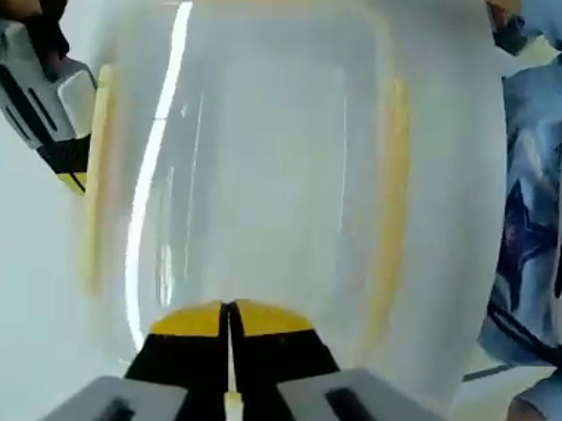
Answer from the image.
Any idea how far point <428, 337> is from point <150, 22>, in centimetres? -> Just about 32.9 cm.
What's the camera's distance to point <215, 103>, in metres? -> 0.196 m, roughly.
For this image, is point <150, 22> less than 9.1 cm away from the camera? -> nope
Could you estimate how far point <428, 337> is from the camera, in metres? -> About 0.214 m from the camera.
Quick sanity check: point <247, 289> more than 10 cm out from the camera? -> yep
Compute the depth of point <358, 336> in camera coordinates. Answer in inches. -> The depth is 8.3 in.
